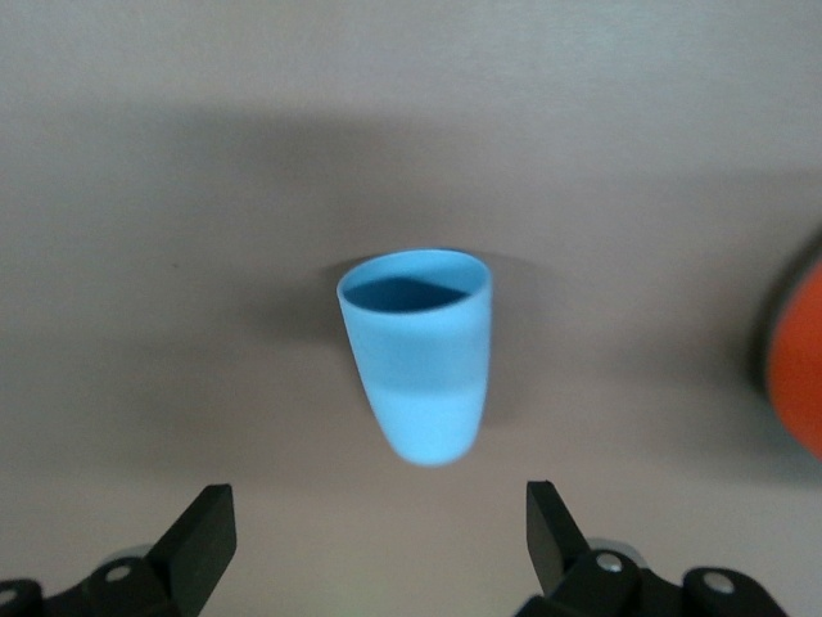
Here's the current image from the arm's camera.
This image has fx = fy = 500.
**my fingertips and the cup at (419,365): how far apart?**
About 3.8 in

